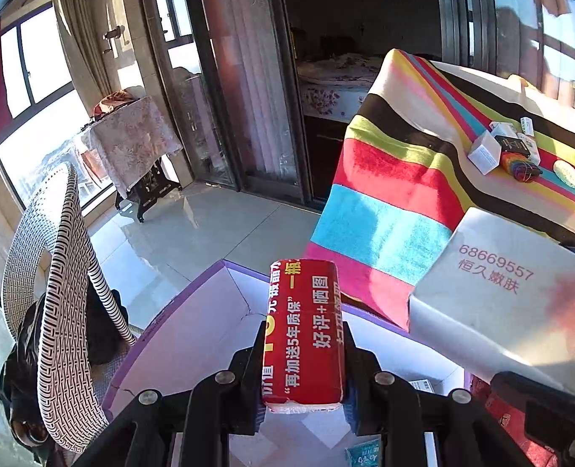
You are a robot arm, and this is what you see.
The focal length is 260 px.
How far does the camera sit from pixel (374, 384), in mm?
It's about 69 mm away.

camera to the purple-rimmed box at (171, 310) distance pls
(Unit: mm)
It's roughly 265 mm from the lens.

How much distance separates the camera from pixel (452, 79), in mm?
Approximately 441 mm.

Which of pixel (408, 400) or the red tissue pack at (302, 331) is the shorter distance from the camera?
Pixel (408, 400) is the nearer one.

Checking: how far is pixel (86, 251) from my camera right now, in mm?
296 mm.

